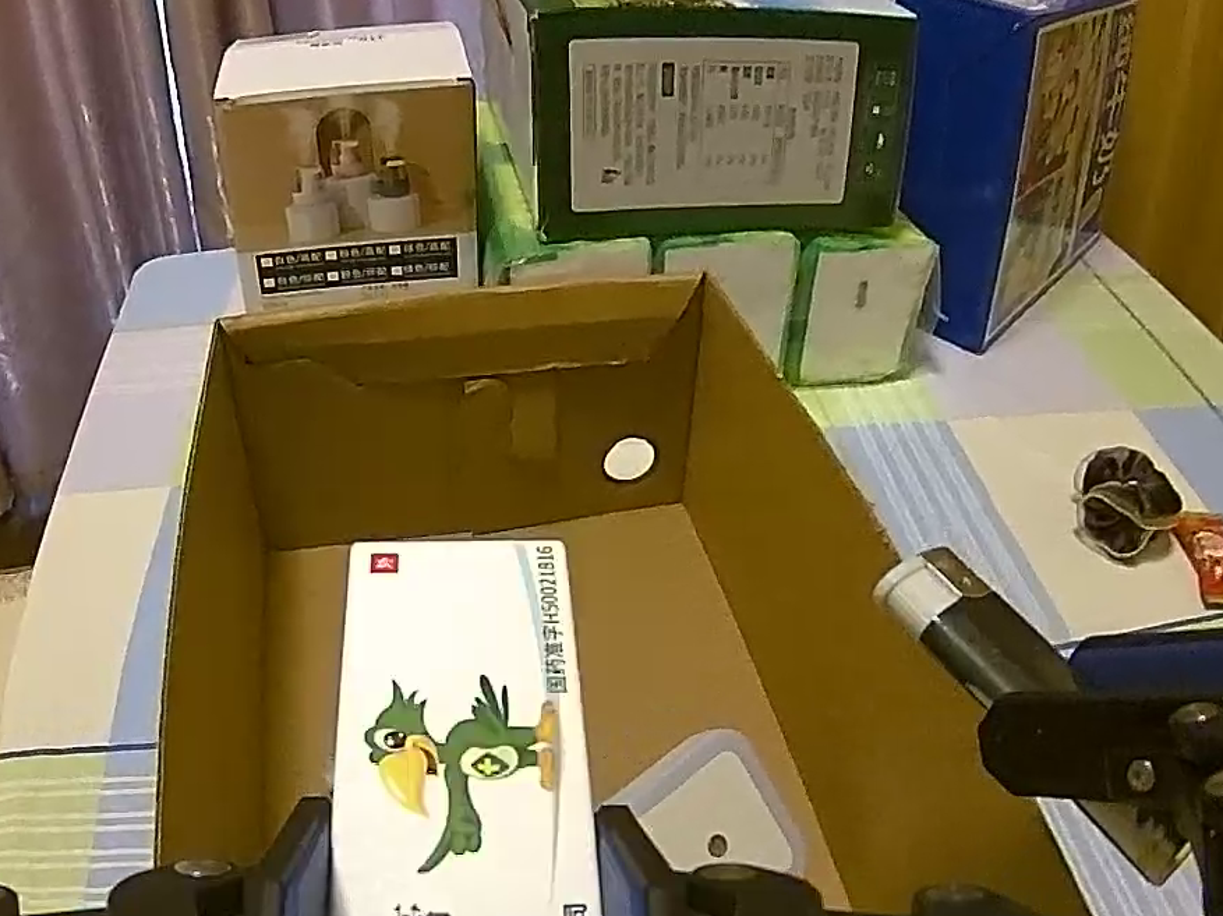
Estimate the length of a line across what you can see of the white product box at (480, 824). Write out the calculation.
True span ~ 3.8 cm
Edges: (333, 824), (591, 824)
Apparent span = 591 - 333 = 258 px
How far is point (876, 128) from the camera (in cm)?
49.7
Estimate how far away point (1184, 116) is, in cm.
72.6
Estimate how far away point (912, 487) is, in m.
0.531
